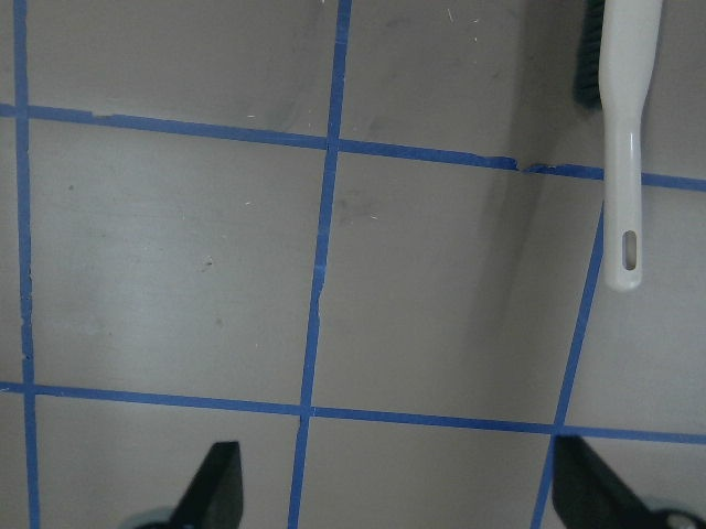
**Would you say point x=4, y=272 lies more than 7.1 inches from where the camera is?
A) No
B) Yes**
B

**Which of point x=559, y=385 and point x=305, y=96 is the camera farther from?
A) point x=559, y=385
B) point x=305, y=96**
A

**What's the range from the camera to point x=56, y=496?
A) 12.4 inches
B) 19.0 inches
C) 8.1 inches
D) 5.3 inches**
B

**Point x=559, y=385 from point x=56, y=496, distance?
A) 19.1 inches
B) 33.0 inches**
A

**What is the distance between the camera and point x=577, y=387?
A) 18.7 inches
B) 27.0 inches**
A

